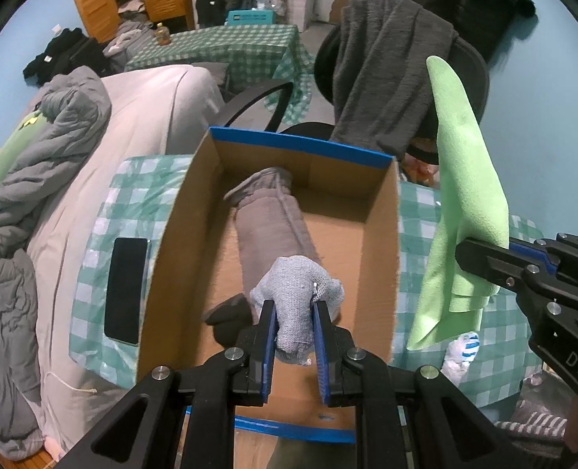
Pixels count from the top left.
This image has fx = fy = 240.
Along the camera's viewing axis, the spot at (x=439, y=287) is 0.13 m out.
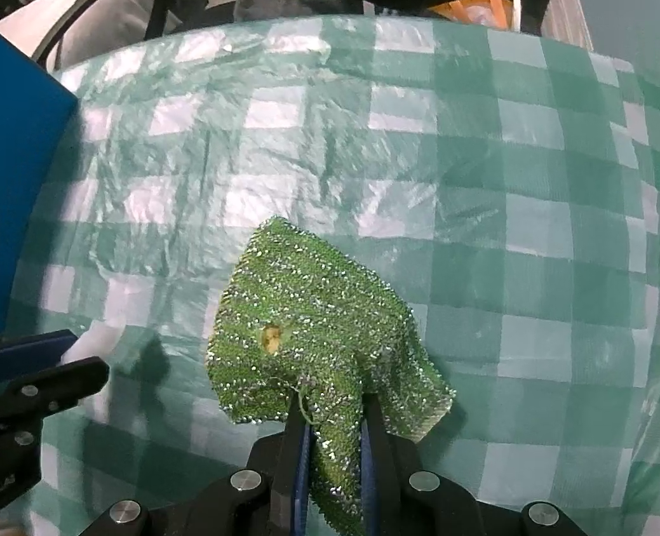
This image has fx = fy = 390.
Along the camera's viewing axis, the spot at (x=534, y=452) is 0.15 m out.
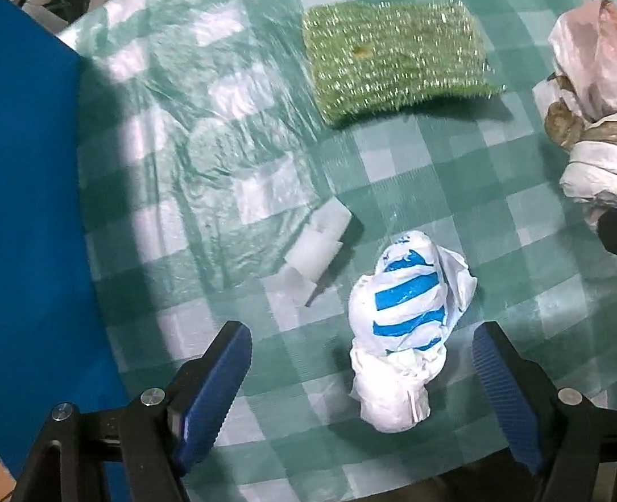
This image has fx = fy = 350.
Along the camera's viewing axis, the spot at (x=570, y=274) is 0.17 m out.
